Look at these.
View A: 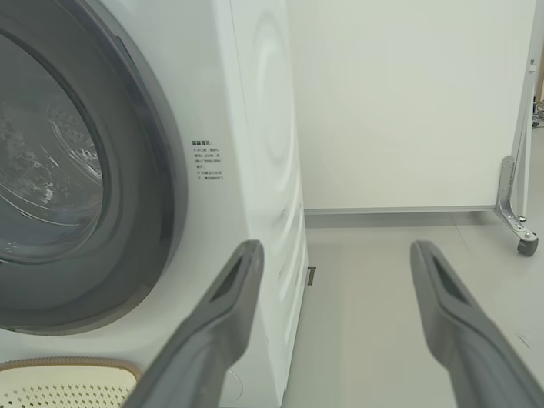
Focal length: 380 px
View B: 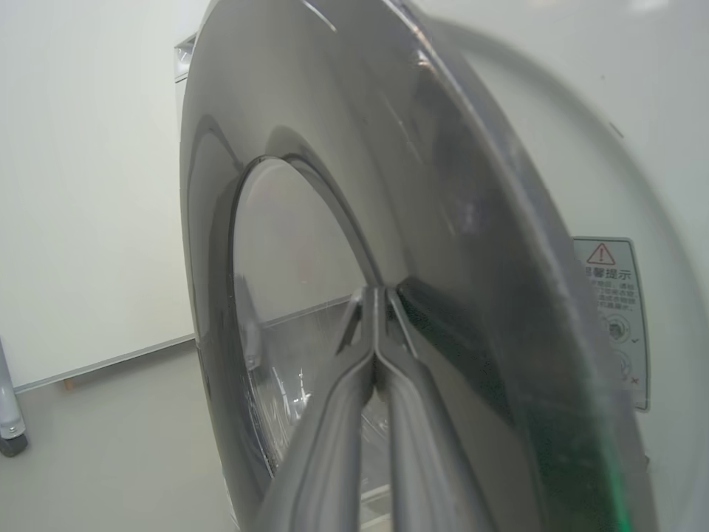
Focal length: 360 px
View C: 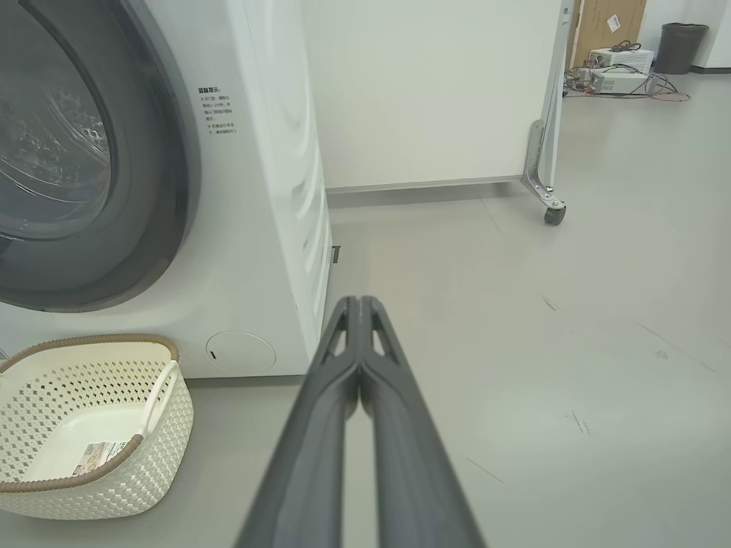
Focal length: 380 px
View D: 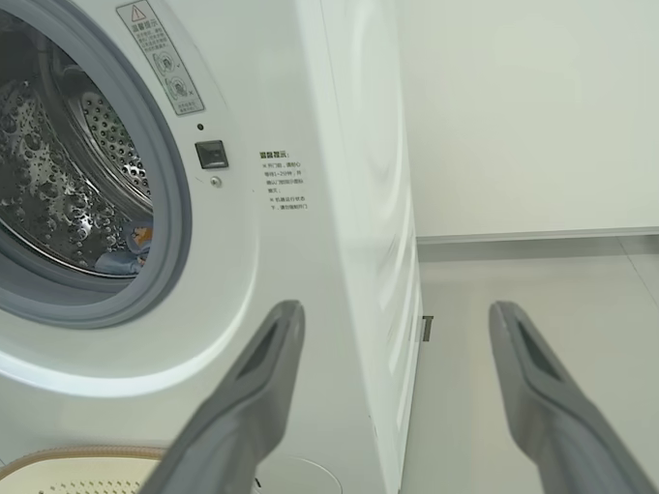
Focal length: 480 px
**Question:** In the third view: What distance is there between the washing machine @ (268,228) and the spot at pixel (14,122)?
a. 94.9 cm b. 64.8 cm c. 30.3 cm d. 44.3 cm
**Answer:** c.

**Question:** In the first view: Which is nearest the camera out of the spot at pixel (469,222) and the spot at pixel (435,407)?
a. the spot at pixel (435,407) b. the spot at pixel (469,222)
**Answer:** a.

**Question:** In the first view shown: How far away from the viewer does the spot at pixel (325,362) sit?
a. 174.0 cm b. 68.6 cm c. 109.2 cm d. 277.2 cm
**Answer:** b.

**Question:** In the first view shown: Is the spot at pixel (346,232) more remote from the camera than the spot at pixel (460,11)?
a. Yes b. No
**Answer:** a.

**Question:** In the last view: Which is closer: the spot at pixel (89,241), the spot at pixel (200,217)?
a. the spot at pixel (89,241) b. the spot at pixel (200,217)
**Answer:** b.

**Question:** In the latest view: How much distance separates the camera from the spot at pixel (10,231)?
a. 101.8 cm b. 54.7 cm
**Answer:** b.

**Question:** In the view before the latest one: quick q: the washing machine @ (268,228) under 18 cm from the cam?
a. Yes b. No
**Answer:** b.

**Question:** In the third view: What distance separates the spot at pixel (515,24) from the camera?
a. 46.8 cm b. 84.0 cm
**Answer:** b.

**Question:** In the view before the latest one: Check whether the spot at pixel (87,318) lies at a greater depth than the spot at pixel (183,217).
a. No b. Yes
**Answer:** b.

